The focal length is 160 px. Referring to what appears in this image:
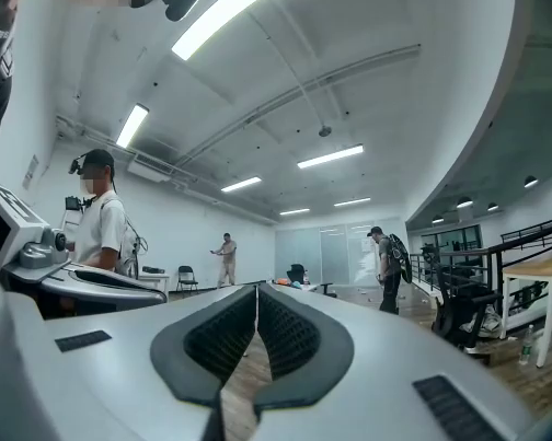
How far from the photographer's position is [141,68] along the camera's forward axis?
1270mm

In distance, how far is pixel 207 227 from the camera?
16.848 ft

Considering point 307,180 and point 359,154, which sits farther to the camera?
point 307,180

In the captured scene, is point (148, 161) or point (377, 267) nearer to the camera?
point (148, 161)

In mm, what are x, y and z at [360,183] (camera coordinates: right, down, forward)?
(3332, -1391, 6046)

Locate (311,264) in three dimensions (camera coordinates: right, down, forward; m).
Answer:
(1.519, 1.868, 6.975)

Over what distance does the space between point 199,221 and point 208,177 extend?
4.743 feet

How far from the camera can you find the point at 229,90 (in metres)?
2.019

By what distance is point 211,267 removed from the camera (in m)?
5.080

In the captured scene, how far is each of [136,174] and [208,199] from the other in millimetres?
2200

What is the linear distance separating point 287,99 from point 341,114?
123.1cm

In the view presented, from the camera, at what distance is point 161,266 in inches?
145.85

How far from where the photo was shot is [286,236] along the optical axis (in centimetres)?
785.7

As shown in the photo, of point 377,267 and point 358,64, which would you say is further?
point 377,267

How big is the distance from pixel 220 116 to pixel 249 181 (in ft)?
5.309

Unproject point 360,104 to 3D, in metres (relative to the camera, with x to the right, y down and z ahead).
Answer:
(1.656, -2.125, 2.526)

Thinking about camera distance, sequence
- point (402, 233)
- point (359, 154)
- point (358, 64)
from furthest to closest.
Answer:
point (402, 233)
point (359, 154)
point (358, 64)

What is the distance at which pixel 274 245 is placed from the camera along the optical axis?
8.041 metres

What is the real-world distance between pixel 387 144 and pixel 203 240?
597.0cm

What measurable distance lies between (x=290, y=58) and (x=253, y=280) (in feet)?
22.817

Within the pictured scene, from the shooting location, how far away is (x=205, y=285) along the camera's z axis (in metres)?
4.790

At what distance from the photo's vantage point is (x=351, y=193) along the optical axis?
6.507 meters

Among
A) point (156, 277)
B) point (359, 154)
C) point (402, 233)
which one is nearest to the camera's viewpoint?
point (156, 277)
